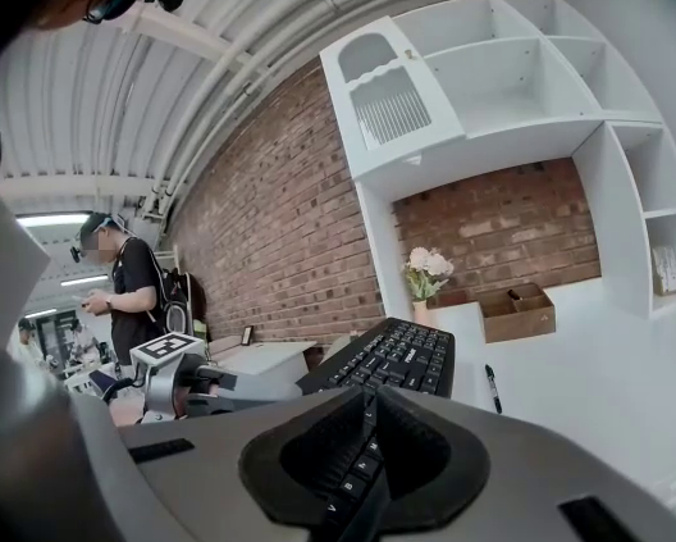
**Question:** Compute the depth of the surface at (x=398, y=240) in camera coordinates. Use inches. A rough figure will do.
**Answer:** Around 30 in.

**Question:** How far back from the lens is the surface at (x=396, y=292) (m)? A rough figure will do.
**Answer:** Approximately 0.54 m.

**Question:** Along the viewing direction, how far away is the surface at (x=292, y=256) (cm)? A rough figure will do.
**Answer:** Depth: 111 cm.

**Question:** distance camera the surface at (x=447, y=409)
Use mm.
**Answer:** The surface at (x=447, y=409) sits about 64 mm away.

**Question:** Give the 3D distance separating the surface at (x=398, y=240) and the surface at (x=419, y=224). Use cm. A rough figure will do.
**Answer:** Straight line: 10 cm.

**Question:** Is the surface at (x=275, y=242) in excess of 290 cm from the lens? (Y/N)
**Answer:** N.

